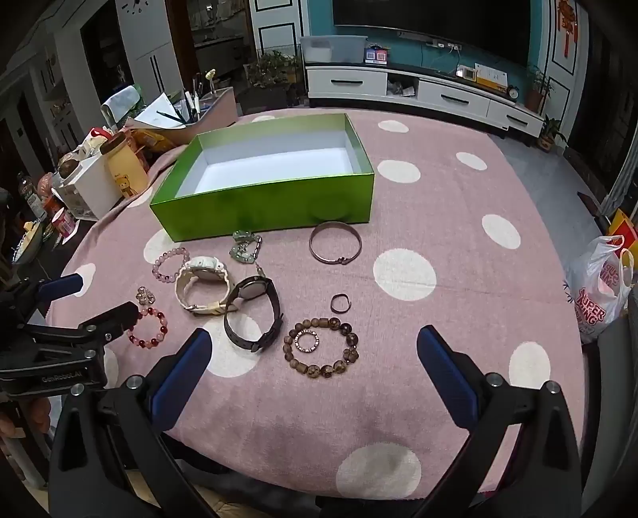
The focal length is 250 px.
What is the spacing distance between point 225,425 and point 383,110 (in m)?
2.186

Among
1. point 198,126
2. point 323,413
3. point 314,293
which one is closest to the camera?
point 323,413

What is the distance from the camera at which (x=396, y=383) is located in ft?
0.618

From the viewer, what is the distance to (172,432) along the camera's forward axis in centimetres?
16.2

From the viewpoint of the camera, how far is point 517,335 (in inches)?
7.64

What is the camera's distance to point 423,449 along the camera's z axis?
147 mm

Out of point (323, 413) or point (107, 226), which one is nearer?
point (323, 413)

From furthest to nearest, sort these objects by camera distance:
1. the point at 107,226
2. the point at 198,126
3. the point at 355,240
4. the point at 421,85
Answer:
the point at 421,85 > the point at 198,126 > the point at 107,226 > the point at 355,240

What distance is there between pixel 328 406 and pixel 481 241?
27.7 cm

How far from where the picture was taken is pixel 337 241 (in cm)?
29.0

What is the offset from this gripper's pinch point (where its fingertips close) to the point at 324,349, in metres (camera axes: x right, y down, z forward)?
(0.007, 0.047, 0.085)

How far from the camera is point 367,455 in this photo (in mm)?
151

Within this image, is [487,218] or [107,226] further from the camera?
[107,226]

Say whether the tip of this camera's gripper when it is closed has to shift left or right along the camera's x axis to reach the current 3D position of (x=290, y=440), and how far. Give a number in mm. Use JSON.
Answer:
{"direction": "left", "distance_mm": 22}

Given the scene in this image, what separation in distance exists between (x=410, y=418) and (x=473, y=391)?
144mm

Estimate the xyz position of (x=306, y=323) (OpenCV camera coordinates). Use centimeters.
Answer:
(-0.9, 6.1, 22.6)

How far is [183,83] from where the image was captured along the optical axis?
184.9cm

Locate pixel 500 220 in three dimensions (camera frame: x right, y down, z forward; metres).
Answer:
(0.285, -0.058, 0.297)

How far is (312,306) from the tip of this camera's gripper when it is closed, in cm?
11.3

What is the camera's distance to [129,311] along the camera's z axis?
0.134 m

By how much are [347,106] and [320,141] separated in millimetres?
1613

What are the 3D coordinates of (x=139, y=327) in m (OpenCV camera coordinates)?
(-0.213, 0.083, 0.233)

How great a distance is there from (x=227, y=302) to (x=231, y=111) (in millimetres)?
559

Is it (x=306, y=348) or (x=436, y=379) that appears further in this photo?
(x=306, y=348)

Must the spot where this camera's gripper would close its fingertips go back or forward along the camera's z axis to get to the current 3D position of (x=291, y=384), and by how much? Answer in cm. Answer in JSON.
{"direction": "forward", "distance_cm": 6.6}

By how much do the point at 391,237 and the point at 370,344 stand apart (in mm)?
137

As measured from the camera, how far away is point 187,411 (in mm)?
177
